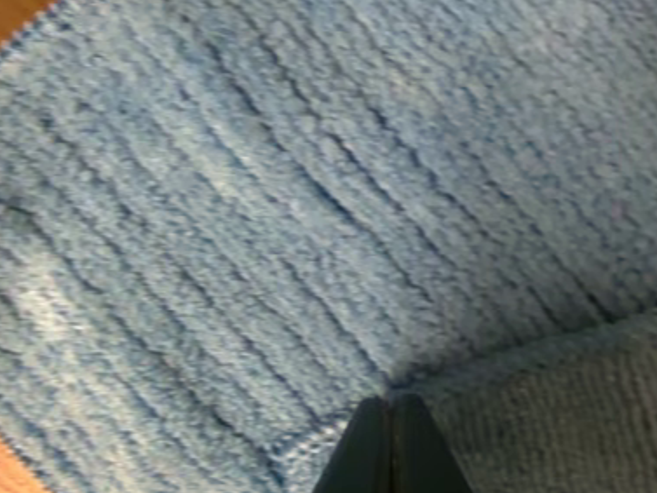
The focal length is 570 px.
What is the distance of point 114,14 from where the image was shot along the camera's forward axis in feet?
0.33

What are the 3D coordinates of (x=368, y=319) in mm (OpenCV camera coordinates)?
(7, 13, 101)

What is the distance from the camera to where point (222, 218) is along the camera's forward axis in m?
0.10

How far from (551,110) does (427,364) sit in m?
0.05

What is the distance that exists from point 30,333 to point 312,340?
54mm

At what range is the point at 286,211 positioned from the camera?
0.330 feet

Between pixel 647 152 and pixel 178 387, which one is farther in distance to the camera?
pixel 178 387

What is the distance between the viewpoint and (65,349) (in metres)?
0.11

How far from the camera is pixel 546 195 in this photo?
9.3 centimetres

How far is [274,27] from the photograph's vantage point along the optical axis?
3.81 inches

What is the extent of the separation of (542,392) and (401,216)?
0.04 m

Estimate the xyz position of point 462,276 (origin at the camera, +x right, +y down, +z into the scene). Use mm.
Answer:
(24, 5, 98)

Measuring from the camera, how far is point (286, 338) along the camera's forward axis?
0.10 metres

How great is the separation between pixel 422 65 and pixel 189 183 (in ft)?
0.15

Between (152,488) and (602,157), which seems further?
(152,488)

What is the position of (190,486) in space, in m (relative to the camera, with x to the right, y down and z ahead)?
(-0.026, 0.046, 0.111)

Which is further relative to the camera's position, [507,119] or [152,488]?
[152,488]

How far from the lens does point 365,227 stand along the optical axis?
99 mm

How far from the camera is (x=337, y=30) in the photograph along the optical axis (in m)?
0.10

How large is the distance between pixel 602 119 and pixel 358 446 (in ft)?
0.21

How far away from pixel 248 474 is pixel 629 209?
3.30 inches
